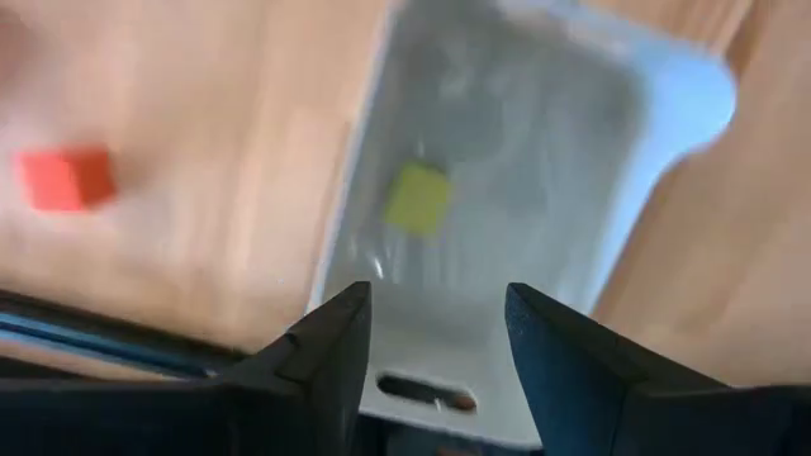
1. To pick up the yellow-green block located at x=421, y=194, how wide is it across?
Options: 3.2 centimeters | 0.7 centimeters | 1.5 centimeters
3.2 centimeters
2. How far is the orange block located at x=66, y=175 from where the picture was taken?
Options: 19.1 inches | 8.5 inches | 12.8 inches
8.5 inches
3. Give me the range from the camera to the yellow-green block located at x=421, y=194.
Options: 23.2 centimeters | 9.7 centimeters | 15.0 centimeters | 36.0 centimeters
23.2 centimeters
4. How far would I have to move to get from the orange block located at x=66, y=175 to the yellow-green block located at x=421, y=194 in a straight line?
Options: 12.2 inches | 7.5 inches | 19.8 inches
7.5 inches
